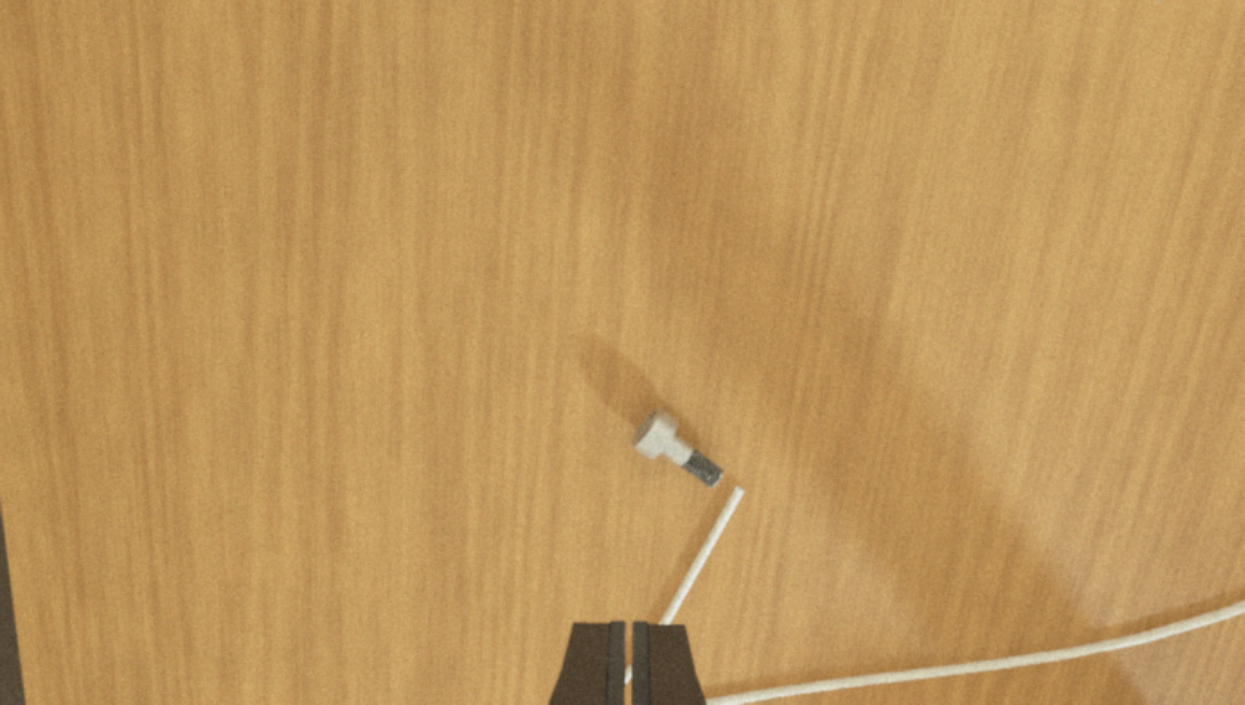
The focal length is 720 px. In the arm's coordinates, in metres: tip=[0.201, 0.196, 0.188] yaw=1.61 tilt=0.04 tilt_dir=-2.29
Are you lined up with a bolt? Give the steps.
Bolt: at (674, 447)
Spot straight below the gripper: (643, 392)
Gap right in the picture ≈ 0.010 m
Gap up in the picture ≈ -0.013 m
Picture right, in the arm's axes = (cos(yaw), sin(yaw)) = (cos(1.61), sin(1.61)) = (-0.039, 0.999)
Picture up, in the arm's axes = (-sin(yaw), cos(yaw)) = (-0.999, -0.039)
Move = gap right × picture right + gap up × picture up = 0.010 × (-0.039, 0.999) + (-0.013) × (-0.999, -0.039) = (0.013, 0.010) m
Target = tip + move = (0.201, 0.196) + (0.013, 0.010) = (0.214, 0.206) m
Distance to move = √(0.013² + 0.010²) = 0.016 m
Lined up (within 0.02 m)? 0.016 < 0.02, so yes
